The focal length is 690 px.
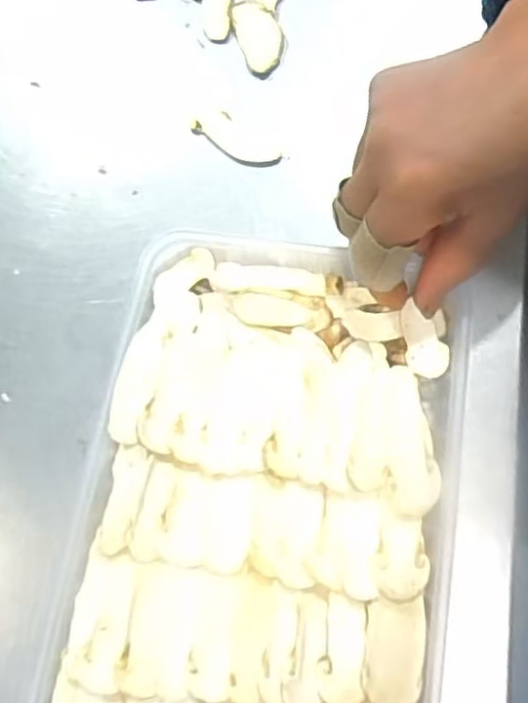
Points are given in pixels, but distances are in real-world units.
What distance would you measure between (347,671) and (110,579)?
0.101m

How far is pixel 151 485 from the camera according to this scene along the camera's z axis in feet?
1.059

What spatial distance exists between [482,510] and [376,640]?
0.078 m

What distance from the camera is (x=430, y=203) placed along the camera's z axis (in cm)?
25.1

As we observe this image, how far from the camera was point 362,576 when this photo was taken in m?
0.300

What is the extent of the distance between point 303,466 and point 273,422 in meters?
0.022

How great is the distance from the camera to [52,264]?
38.4 cm

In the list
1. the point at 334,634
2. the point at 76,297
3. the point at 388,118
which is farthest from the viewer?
the point at 76,297

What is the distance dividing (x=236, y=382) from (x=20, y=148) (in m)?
0.195

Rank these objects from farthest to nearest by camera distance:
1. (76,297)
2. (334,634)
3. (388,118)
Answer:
(76,297)
(334,634)
(388,118)

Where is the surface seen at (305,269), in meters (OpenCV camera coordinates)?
(0.022, -0.042, 0.339)

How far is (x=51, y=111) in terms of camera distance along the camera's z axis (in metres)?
0.400

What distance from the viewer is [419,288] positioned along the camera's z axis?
0.299 meters

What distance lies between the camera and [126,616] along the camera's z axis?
31.6cm

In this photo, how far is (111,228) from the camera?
383 mm

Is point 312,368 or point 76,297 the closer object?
point 312,368

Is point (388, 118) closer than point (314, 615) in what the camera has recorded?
Yes

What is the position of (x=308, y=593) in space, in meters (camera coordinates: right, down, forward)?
(0.022, 0.092, 0.307)

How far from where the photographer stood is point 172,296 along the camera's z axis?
343mm

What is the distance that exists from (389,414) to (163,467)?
0.323 ft

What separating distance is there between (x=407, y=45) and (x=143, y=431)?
26.0 cm

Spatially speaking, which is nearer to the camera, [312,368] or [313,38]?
[312,368]

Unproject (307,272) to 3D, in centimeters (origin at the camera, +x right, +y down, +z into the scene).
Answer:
(2.3, -4.0, 33.9)
